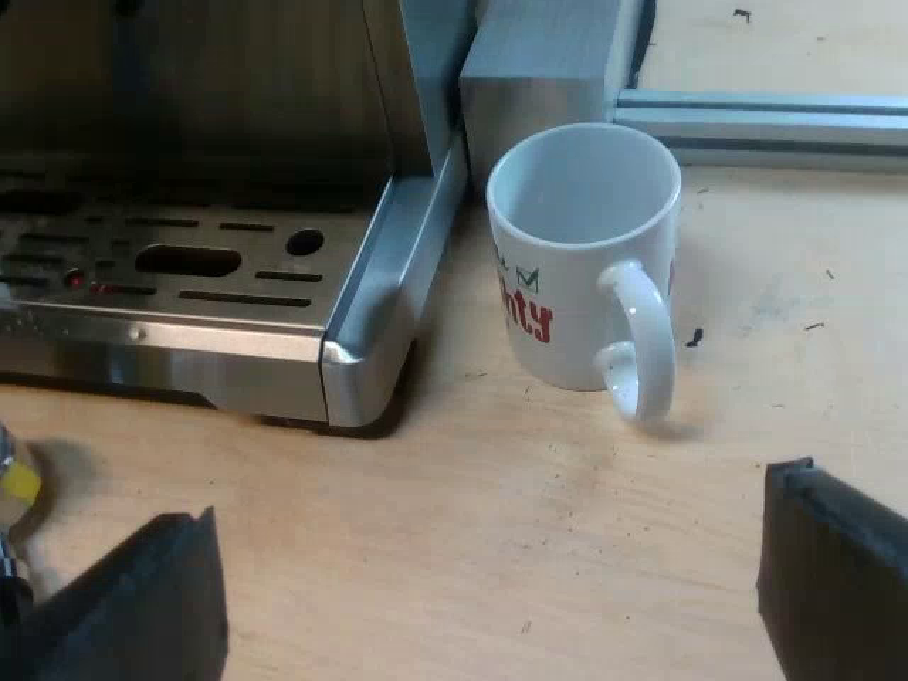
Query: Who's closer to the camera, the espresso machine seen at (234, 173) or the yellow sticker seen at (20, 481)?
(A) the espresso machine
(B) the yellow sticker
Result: (B) the yellow sticker
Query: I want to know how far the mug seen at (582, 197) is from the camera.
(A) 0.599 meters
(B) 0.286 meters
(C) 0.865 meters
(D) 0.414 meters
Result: (D) 0.414 meters
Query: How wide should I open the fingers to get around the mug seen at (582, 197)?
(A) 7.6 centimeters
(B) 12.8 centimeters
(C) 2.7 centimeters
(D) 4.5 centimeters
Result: (A) 7.6 centimeters
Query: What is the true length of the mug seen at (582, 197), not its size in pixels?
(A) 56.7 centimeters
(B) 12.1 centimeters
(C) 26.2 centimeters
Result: (B) 12.1 centimeters
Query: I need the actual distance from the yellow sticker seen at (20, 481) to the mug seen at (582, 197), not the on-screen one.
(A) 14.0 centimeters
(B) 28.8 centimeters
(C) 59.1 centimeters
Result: (B) 28.8 centimeters
